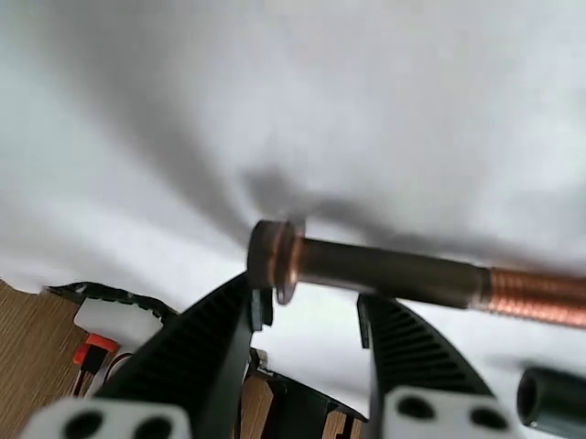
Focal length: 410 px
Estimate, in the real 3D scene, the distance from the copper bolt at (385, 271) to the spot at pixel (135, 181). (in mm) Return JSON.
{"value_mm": 75}
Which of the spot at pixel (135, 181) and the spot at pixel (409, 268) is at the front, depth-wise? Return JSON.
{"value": "spot at pixel (409, 268)"}
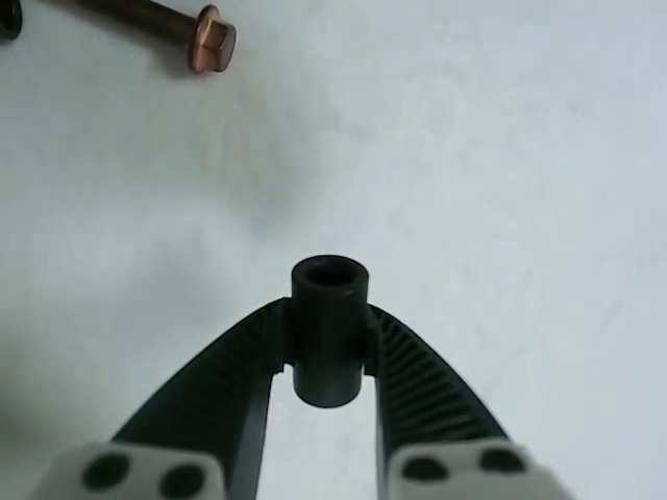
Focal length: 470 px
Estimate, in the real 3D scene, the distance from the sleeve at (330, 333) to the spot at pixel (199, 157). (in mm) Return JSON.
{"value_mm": 79}
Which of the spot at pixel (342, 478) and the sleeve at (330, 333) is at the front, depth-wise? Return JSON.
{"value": "sleeve at (330, 333)"}
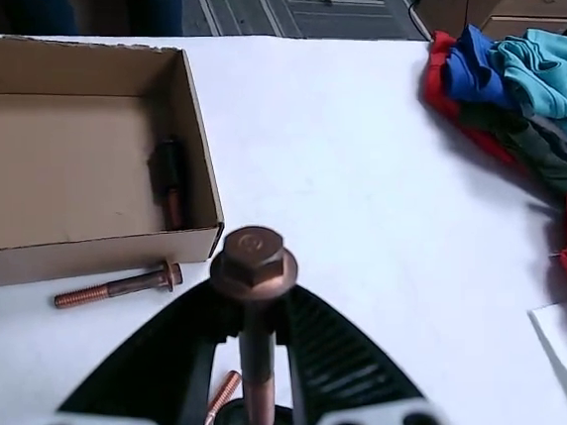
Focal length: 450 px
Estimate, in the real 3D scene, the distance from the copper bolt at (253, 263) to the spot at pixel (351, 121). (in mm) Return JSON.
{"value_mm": 345}
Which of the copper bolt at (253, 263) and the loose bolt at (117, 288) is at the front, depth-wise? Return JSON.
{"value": "copper bolt"}
